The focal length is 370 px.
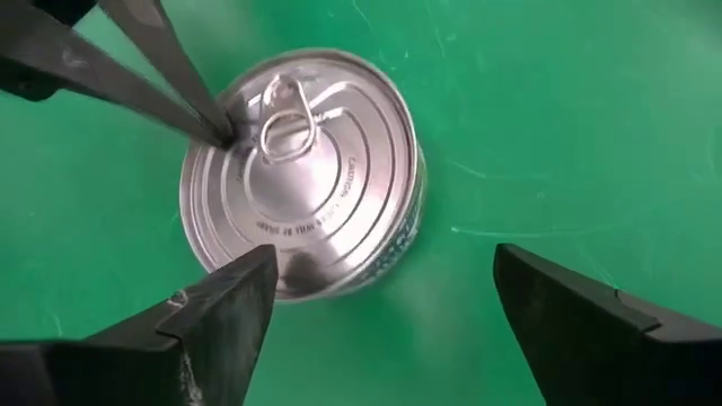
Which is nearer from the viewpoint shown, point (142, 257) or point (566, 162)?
point (566, 162)

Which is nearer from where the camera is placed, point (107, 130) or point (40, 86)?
point (40, 86)

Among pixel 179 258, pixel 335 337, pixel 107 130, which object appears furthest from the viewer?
pixel 107 130

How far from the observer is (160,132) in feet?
0.627

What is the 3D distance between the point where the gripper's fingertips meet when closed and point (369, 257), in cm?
0.8

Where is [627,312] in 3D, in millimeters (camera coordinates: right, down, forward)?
(49, 20, 66)

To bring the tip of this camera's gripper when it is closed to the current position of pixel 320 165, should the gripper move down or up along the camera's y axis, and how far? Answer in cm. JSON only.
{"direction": "up", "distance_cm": 3.0}

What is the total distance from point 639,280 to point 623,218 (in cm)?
2.0

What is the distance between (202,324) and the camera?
63 mm

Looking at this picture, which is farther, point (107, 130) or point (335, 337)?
point (107, 130)

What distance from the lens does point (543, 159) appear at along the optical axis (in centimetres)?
13.0

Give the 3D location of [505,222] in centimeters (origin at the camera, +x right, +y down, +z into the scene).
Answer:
(5.1, 0.7, 12.9)

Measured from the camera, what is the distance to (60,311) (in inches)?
7.17

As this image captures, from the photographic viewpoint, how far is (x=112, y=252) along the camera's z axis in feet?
0.595

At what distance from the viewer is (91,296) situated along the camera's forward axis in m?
0.178

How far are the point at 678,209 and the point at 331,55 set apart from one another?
0.122 m

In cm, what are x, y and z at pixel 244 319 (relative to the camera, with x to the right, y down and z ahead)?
(-2.5, 2.6, 8.0)

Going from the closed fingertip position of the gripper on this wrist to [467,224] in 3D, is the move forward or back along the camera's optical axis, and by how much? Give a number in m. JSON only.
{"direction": "forward", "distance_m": 0.024}

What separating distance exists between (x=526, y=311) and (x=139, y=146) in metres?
0.197

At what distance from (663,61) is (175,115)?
16.6 cm

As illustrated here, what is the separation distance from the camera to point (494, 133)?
0.138 meters

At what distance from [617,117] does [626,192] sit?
0.027 m

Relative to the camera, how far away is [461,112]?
0.144m

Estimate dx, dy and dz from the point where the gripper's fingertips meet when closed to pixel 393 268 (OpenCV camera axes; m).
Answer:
(0.002, 0.007, 0.028)

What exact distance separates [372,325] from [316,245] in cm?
4.2

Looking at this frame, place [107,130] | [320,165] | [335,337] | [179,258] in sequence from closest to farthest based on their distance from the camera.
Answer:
[320,165] < [335,337] < [179,258] < [107,130]

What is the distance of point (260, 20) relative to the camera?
188mm
